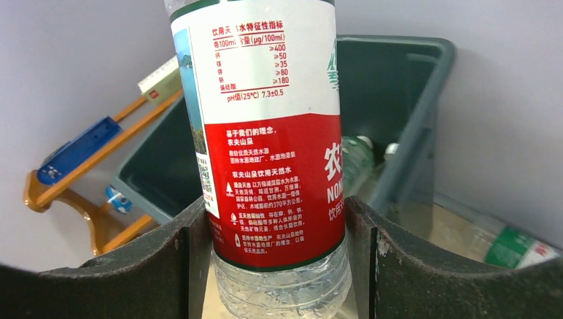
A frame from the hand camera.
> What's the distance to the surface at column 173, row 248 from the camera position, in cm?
About 8.9 cm
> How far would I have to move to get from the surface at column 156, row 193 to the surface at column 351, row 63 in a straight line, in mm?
About 295 mm
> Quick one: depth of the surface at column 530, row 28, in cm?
About 25.6 cm
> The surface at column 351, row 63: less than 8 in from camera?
No
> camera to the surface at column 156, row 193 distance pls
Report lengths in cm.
About 41.2 cm
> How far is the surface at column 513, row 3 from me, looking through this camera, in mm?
About 252 mm
